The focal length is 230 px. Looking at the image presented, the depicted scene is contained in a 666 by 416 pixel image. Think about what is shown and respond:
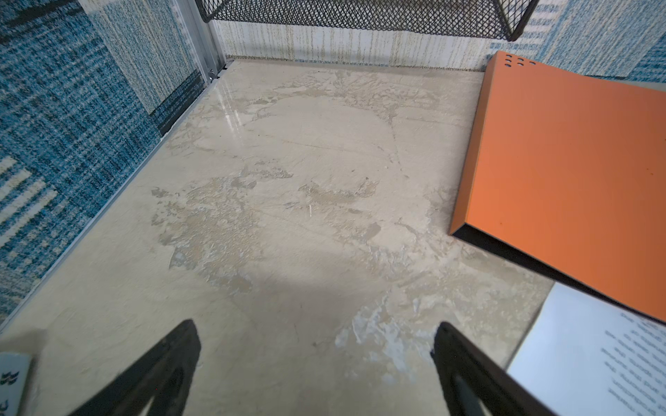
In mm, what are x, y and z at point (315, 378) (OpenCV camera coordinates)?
(-11, 93, 138)

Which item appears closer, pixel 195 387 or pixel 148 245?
pixel 195 387

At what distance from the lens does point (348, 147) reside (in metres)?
0.25

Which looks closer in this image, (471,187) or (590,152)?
(471,187)

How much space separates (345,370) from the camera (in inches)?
5.51

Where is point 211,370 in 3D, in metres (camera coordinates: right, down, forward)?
(-0.074, 0.092, 0.140)

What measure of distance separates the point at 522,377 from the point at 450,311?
0.145 ft

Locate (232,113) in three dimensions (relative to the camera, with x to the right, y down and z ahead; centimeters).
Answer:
(-13.0, -11.3, 29.2)

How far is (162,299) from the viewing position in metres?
0.16

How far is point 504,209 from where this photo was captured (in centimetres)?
18.8

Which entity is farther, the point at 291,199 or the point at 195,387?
the point at 291,199

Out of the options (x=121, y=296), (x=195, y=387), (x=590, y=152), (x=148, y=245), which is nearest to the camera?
(x=195, y=387)

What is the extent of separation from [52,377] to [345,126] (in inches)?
11.67

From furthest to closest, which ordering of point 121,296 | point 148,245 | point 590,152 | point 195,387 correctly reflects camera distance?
point 590,152 → point 148,245 → point 121,296 → point 195,387

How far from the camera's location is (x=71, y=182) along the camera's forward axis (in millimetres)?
222

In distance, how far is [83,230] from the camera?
20.2 centimetres

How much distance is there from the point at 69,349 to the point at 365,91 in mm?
365

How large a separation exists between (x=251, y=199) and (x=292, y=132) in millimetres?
98

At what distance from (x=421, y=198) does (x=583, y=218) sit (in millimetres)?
118

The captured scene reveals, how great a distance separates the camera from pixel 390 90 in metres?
0.32

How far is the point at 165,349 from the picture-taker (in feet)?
0.24

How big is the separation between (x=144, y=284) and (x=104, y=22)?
28.0 cm

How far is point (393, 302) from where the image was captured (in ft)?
0.53
